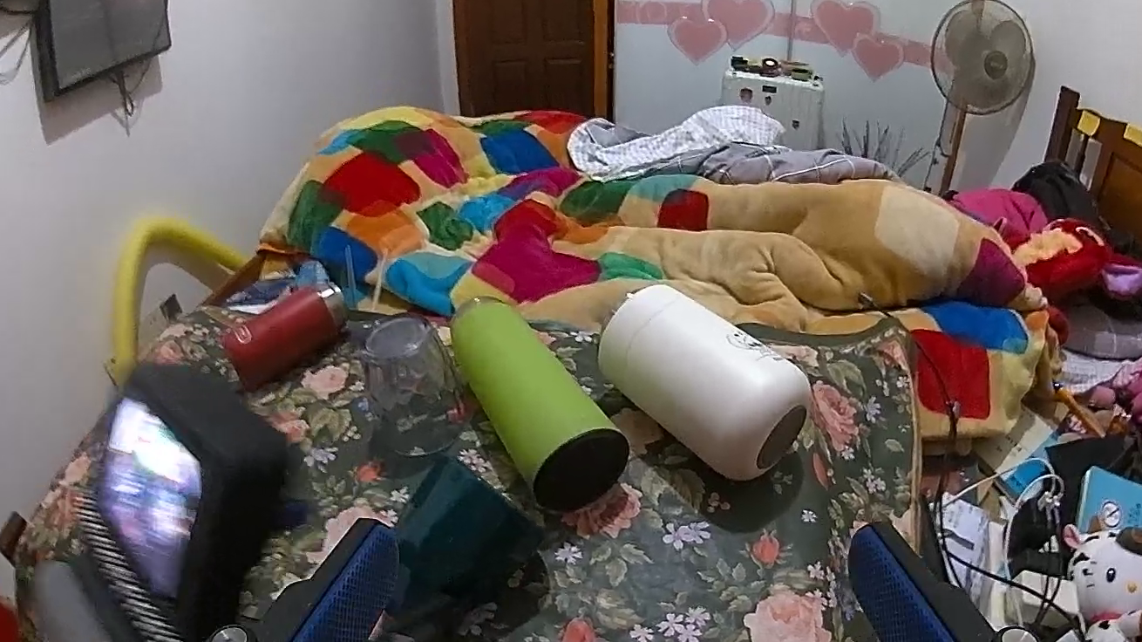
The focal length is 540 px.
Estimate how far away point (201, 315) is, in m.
0.640
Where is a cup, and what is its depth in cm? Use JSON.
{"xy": [409, 372], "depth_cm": 32.5}
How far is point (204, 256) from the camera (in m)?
1.174
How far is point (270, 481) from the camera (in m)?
0.113
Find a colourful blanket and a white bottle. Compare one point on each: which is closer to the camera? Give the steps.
Colourful blanket: at (443, 210), depth ≈ 84.7 cm
White bottle: at (700, 376), depth ≈ 31.2 cm
Compare the depths: 31.2 < 84.7
Closer: white bottle
